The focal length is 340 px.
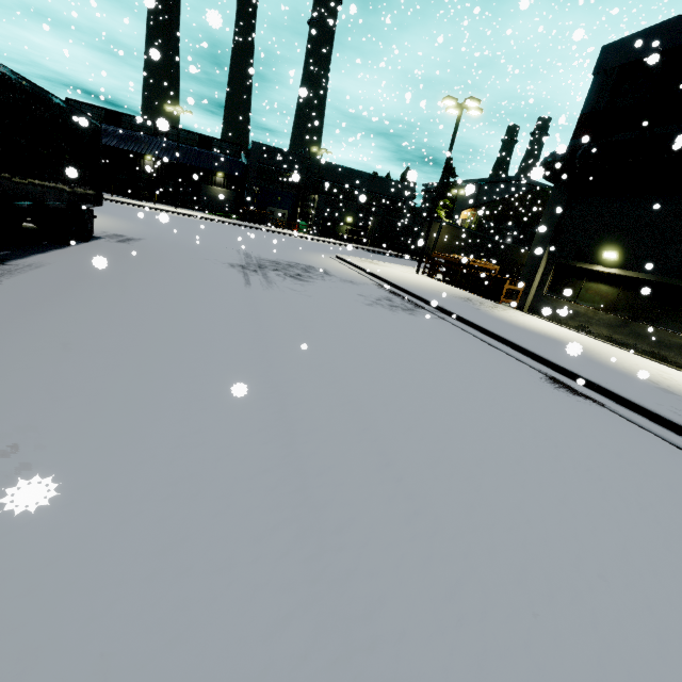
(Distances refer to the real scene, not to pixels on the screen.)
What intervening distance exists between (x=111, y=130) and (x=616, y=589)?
61326 mm

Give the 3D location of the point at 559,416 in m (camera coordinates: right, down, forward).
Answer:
(3.75, 1.29, 5.84)

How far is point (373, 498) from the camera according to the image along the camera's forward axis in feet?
10.4

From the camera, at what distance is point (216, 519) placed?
2.62m

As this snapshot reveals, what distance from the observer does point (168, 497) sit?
2.73 m

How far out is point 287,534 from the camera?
2.62 metres

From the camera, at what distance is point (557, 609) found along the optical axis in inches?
98.0

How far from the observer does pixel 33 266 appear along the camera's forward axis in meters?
7.89

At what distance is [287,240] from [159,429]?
3013 cm

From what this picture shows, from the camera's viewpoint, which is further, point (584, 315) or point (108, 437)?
point (584, 315)

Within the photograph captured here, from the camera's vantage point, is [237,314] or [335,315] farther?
[335,315]

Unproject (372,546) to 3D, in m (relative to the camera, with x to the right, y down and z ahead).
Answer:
(0.25, 1.62, 2.69)

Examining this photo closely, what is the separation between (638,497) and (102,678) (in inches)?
207

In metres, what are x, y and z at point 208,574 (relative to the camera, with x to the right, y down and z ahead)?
(-0.87, 1.53, 2.23)

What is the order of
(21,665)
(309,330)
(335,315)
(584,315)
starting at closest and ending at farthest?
(21,665), (309,330), (335,315), (584,315)

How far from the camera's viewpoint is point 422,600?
7.70 feet

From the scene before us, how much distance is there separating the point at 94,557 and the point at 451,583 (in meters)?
2.44

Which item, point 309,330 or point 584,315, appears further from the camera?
point 584,315

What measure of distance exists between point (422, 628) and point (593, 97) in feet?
64.2

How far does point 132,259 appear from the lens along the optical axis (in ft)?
35.2

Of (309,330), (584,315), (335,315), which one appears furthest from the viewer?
(584,315)

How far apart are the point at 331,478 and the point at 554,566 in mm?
1997

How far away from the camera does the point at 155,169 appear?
1923 inches
